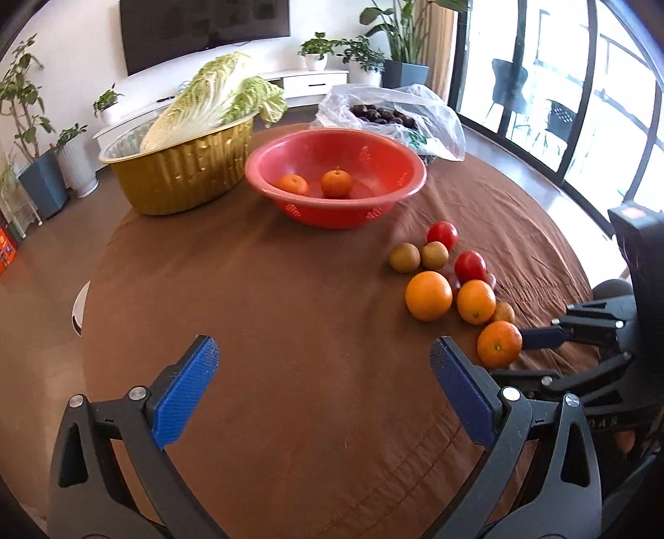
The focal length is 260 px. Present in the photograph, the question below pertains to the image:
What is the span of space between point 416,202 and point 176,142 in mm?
286

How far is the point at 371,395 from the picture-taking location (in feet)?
0.50

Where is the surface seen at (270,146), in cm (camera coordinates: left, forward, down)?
(6.5, 28.5, -14.5)

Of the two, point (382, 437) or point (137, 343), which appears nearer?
point (382, 437)

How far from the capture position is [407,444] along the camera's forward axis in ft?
0.42

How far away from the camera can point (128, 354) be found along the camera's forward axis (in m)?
0.16

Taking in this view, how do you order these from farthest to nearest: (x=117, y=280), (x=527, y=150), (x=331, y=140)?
(x=527, y=150) → (x=331, y=140) → (x=117, y=280)

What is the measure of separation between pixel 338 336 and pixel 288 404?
0.06 m

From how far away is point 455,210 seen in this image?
0.959 feet

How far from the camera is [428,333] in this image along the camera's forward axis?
0.18 m

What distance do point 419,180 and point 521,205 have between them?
0.24 m

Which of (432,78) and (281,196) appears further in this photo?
(432,78)

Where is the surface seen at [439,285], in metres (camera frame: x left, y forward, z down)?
(-0.086, 0.177, 0.015)

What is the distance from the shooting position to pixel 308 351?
176 mm

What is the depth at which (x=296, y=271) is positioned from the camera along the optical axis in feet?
0.74

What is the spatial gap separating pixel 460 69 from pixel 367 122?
8.806 feet

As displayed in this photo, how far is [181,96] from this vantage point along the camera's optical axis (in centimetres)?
25.3

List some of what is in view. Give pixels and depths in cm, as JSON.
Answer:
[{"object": "red bowl", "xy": [266, 156], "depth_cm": 27.7}]
